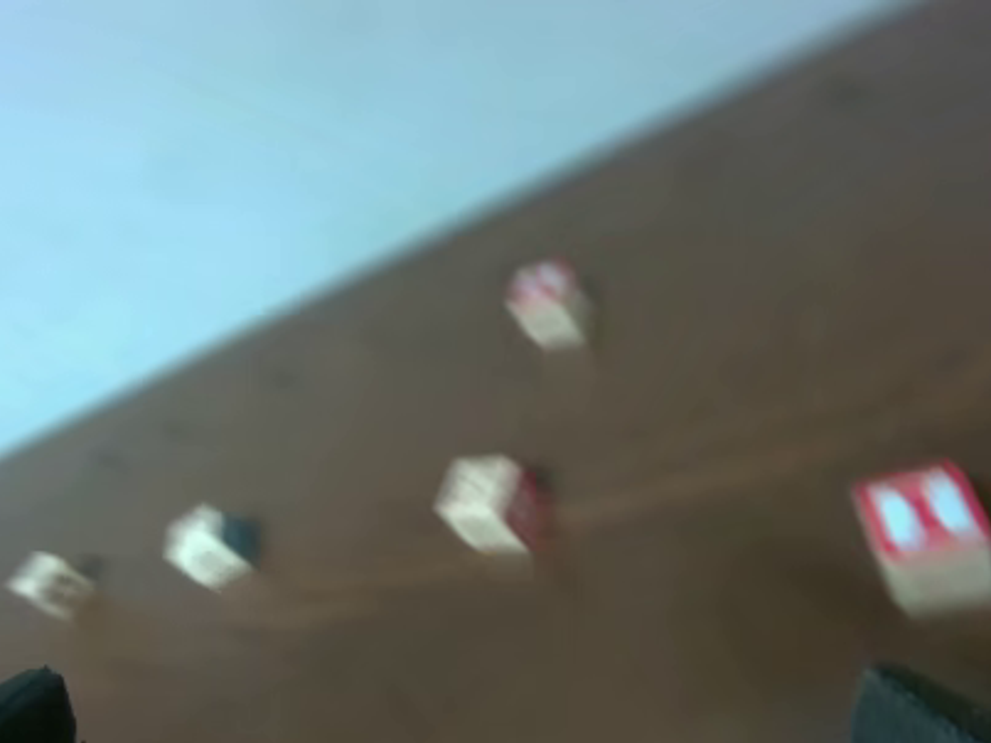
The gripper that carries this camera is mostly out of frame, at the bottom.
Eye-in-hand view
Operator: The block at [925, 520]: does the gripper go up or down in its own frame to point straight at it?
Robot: down
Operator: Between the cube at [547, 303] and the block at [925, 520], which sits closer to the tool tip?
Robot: closer: the block
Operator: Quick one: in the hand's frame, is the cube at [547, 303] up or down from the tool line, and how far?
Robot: 0.043 m down
